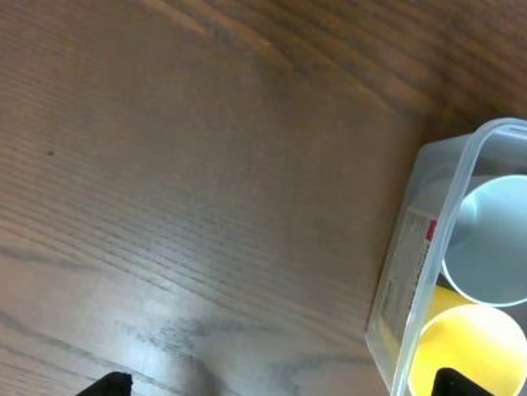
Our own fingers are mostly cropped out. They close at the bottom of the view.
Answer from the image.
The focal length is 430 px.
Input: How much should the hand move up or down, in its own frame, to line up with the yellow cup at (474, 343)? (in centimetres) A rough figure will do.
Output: down: 11
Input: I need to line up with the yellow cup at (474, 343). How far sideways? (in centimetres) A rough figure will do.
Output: right: 13
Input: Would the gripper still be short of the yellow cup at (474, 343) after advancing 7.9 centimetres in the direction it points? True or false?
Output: true
